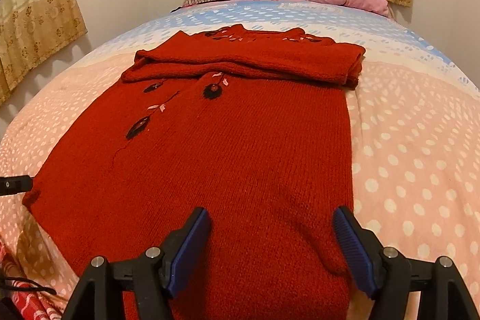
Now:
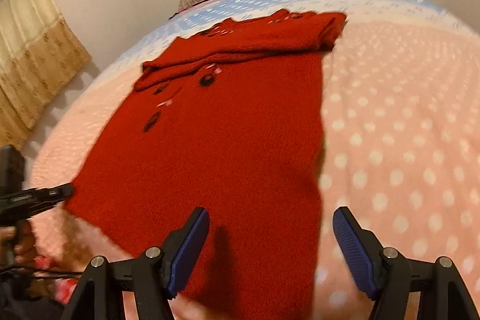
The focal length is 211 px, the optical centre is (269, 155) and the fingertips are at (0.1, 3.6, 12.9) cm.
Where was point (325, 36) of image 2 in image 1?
[352, 72]
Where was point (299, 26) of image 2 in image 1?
[326, 54]
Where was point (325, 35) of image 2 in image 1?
[352, 70]
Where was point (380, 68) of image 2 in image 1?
[404, 119]
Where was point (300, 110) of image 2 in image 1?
[320, 149]
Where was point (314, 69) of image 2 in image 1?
[337, 105]
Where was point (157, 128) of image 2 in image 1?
[144, 136]
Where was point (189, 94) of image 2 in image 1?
[190, 102]
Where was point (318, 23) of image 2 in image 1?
[345, 55]
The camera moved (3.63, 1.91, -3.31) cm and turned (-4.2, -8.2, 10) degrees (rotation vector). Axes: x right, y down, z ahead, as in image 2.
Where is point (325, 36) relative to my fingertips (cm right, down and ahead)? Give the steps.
Match in image 1: (352, 72)
Lens distortion: large, but it has little effect on this depth
With the camera's turn undone = (352, 72) rotated by (4.2, 8.2, -10) degrees = (374, 30)
Disparity in x = 374 − 325 = 49 px
Pixels from centre = 374 − 269 = 105 px
Depth = (focal length × move right − pixels from centre × move ahead) ÷ disparity = (211 × 3.63 − 105 × (-3.31)) ÷ 49 = (765.93 − (-347.55)) ÷ 49 = 1113.48 ÷ 49 = 22.7 cm
Right of the camera ≈ 7.0 cm
Down from the camera ≈ -14.8 cm
From the fingertips = (right, down, depth) − fingertips = (7.0, -14.8, 22.7) − (0.1, 3.6, 12.9) = (6.9, -18.4, 9.8) cm
Would closing now pinch that exact spot? no
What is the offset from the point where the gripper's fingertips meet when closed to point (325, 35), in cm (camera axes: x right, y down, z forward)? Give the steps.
Match in image 1: (352, 70)
Lens distortion: large, but it has little effect on this depth
With the camera's turn undone = (352, 70) rotated by (4.2, 8.2, -10) degrees = (373, 27)
Disparity in x = 373 − 325 = 48 px
Pixels from centre = 373 − 269 = 104 px
Depth = (focal length × move right − pixels from centre × move ahead) ÷ disparity = (211 × 3.63 − 104 × (-3.31)) ÷ 48 = (765.93 − (-344.24)) ÷ 48 = 1110.17 ÷ 48 = 23.1 cm
Right of the camera ≈ 7.1 cm
Down from the camera ≈ -15.3 cm
From the fingertips = (right, down, depth) − fingertips = (7.1, -15.3, 23.1) − (0.1, 3.6, 12.9) = (7.0, -18.9, 10.2) cm
Would closing now pinch that exact spot? no
